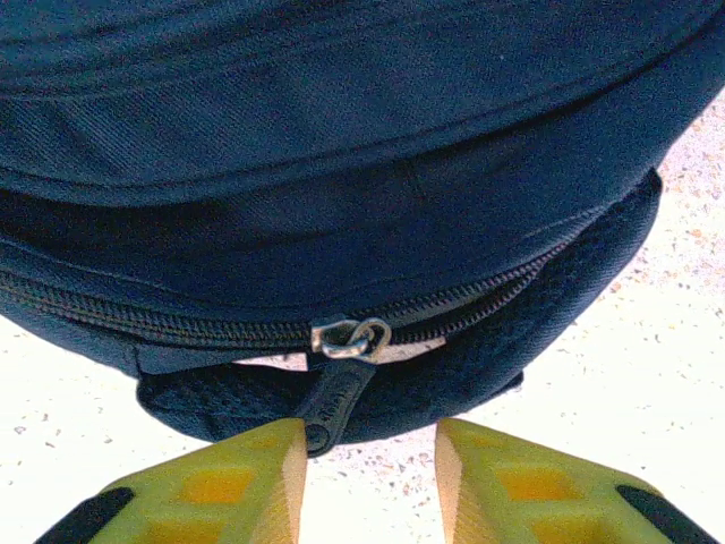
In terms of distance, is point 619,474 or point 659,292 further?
point 659,292

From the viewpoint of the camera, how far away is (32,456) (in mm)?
161

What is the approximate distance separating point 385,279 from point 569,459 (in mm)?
53

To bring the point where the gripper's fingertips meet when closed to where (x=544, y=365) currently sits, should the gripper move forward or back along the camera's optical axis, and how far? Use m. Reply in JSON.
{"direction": "forward", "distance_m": 0.079}

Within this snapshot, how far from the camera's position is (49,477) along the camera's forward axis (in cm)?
16.1

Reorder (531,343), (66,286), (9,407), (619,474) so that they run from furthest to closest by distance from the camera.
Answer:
(9,407) > (531,343) > (66,286) > (619,474)

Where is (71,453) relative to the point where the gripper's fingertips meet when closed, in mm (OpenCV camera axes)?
(-109, 31, 69)

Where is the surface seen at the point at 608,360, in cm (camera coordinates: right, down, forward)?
(9.7, 3.3, 17.4)

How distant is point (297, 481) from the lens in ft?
0.27

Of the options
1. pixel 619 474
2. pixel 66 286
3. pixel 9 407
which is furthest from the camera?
pixel 9 407

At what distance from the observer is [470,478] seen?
0.07 meters

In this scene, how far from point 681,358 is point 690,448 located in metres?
0.04

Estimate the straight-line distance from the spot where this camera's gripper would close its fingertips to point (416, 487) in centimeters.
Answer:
9.0

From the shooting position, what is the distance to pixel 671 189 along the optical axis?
0.18 metres

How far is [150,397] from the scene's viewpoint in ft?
0.40

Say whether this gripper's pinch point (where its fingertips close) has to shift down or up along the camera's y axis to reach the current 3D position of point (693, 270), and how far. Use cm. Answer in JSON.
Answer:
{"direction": "up", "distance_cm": 3.7}

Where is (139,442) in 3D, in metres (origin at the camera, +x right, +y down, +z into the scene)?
(-0.083, 0.062, 0.163)

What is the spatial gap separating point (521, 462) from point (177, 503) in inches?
2.04

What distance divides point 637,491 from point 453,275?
57 millimetres

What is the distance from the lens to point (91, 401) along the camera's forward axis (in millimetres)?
163

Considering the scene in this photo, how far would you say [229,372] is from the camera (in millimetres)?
123

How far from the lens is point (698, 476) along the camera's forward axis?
0.574 ft

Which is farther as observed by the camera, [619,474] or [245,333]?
[245,333]

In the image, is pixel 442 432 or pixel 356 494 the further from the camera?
pixel 356 494

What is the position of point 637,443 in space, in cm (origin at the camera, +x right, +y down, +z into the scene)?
(10.8, 6.6, 17.4)

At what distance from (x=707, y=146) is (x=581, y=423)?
124 mm
